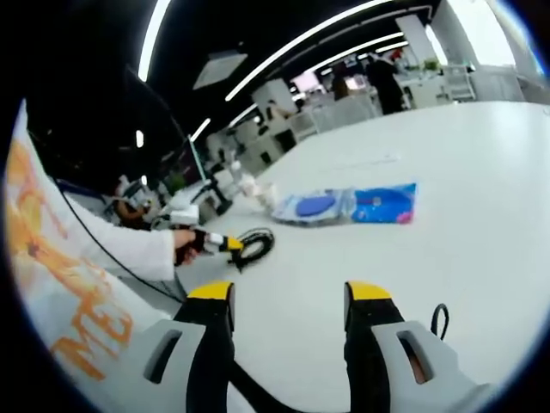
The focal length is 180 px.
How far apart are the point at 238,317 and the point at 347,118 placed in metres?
1.222

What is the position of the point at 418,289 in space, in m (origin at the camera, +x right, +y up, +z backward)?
(0.164, -0.108, -0.160)

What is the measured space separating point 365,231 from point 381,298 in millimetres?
236

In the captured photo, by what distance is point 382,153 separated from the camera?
49.5 cm

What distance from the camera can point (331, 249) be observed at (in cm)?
30.5

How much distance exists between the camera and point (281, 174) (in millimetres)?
833

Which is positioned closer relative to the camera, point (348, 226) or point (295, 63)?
point (348, 226)

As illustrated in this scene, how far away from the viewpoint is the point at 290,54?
10.866 feet

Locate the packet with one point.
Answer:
(348, 206)

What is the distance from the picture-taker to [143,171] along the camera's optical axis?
11.050 feet

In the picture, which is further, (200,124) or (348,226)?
(200,124)

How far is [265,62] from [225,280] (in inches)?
179.31

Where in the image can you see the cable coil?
(256, 243)

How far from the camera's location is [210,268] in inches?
17.40

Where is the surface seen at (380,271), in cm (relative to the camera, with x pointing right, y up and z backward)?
(13.4, -9.7, -21.7)

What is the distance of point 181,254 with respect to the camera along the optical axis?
0.321 meters

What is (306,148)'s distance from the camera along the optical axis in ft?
3.351

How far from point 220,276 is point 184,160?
0.695 metres

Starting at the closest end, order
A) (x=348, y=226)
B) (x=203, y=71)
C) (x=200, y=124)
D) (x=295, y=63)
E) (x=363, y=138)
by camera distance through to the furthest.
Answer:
(x=348, y=226) < (x=363, y=138) < (x=203, y=71) < (x=295, y=63) < (x=200, y=124)
